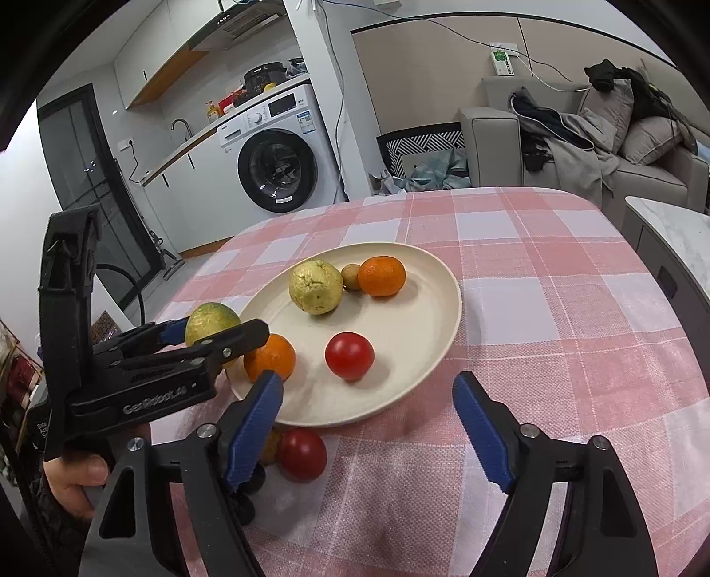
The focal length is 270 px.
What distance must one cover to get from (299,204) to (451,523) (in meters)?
1.442

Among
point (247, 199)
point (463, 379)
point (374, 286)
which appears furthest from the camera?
point (247, 199)

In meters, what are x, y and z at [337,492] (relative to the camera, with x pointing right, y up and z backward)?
(-0.017, -0.106, -0.128)

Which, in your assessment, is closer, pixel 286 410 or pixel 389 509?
pixel 389 509

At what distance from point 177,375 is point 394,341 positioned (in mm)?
148

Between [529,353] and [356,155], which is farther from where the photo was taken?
[356,155]

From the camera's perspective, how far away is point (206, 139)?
123.9 cm

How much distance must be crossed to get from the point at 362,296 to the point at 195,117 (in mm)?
2543

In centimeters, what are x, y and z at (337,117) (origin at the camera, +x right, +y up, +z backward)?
(-13.9, 88.6, -104.5)

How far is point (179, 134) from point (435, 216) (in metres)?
2.659

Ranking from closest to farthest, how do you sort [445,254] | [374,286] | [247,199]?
1. [374,286]
2. [445,254]
3. [247,199]

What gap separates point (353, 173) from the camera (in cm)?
124.6

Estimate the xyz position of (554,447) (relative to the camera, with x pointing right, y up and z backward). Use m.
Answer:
(0.060, -0.045, -0.062)

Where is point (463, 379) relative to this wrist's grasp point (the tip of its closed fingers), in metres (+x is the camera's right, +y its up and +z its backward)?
(0.038, 0.007, 0.027)

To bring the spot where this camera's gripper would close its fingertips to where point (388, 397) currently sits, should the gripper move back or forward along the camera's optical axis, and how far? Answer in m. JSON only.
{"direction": "forward", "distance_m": 0.036}

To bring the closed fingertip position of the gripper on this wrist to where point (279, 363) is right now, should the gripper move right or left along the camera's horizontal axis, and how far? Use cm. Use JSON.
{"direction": "left", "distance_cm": 6.3}

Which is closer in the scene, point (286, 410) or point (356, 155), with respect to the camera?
point (286, 410)

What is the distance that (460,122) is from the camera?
1300 millimetres

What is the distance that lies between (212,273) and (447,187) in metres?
1.356

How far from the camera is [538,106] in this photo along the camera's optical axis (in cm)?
86.2

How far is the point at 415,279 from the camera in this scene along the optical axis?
0.795 feet

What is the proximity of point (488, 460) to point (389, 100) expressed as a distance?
6.094 feet

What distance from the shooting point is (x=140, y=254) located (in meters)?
1.705

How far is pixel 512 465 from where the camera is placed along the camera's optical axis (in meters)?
0.060

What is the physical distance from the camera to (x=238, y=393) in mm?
167

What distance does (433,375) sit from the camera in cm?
17.3

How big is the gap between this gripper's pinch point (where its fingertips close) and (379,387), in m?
0.048
